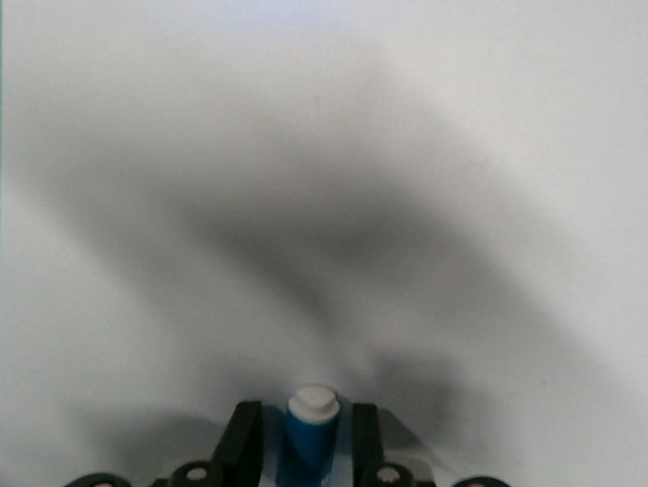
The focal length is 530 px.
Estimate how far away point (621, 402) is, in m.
0.161
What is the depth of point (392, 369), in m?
0.159
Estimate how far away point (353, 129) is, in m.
0.145
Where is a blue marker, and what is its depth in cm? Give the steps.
Position in the image: (312, 410)
Opposite edges: (276, 474), (327, 481)
Size in the image = √((327 - 276)² + (481 - 474)²) = 51 px
Physical size ≈ 1.5 cm
Depth = focal length · physical size / size in the image = 530 · 1.5 / 51 = 15.6 cm
